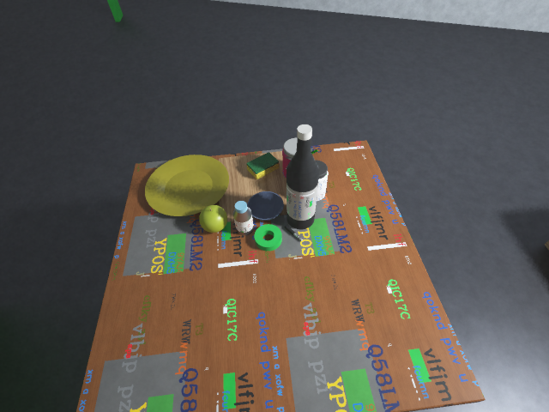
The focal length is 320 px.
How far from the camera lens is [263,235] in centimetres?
84.3

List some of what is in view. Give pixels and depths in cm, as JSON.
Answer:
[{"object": "bottle", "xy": [302, 182], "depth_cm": 71.2}, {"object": "bowl", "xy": [265, 205], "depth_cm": 90.6}, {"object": "sponge", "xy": [262, 166], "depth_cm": 97.1}]

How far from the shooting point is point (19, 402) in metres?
1.15

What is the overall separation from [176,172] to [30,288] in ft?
3.36

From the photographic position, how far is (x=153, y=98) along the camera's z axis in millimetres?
2385

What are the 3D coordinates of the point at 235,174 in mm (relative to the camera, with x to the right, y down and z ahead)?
(-122, -98, 994)

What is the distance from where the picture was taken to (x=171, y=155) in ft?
6.47

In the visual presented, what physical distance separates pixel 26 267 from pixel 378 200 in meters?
1.62

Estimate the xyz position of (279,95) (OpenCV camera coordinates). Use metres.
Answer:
(0.035, -0.812, 2.347)

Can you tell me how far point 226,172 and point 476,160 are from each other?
62.91 inches

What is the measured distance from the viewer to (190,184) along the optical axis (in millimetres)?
969

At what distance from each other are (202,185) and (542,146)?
2.07 metres

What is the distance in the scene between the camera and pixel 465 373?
625 mm

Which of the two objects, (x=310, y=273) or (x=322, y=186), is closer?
(x=310, y=273)

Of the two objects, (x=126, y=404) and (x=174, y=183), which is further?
(x=174, y=183)

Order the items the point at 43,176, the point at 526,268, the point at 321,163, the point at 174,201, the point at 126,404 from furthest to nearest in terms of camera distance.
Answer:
the point at 43,176 → the point at 526,268 → the point at 174,201 → the point at 321,163 → the point at 126,404

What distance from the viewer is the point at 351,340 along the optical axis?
67.2cm

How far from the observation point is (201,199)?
0.93m
